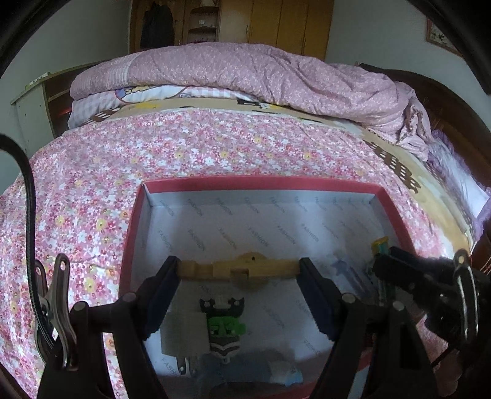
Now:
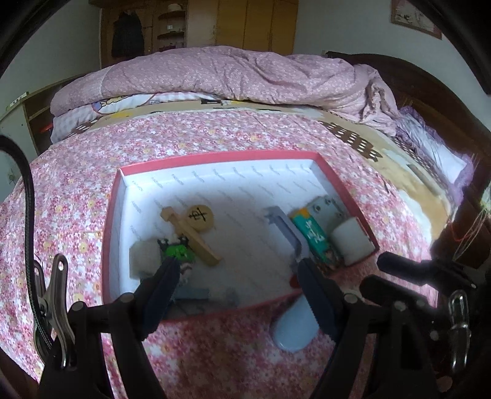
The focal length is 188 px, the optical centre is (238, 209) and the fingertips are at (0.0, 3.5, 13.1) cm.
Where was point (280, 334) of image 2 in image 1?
out of view
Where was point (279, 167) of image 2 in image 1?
[342, 200]
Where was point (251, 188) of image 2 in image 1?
[314, 226]
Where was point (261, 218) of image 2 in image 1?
[327, 268]
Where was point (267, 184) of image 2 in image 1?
[331, 221]
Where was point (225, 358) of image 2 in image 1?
out of view
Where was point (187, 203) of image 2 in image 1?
[236, 242]
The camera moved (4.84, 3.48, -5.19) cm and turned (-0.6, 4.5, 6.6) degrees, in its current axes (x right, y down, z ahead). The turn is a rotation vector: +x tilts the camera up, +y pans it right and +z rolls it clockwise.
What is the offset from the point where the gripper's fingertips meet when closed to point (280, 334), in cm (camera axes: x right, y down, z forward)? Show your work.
Match in image 1: out of view, so can't triangulate
Depth ~ 13.2 cm
Right of the camera ~ 3.6 cm
Down from the camera ~ 10.7 cm
Offset = (right, down, depth) - fingertips = (3.6, 10.7, 13.2) - (0.0, 3.5, 13.1) = (3.6, 7.2, 0.1) cm
Between the fingers? no
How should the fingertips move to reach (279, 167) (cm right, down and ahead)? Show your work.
Match in image 1: (342, 200)
Lens distortion: too large to triangulate
Depth ~ 26.8 cm
Right of the camera ~ 6.1 cm
Down from the camera ~ -6.2 cm
Offset = (right, down, depth) - fingertips = (6.1, -6.2, 26.8) - (0.0, 3.5, 13.1) = (6.1, -9.7, 13.7) cm
Between the fingers? no
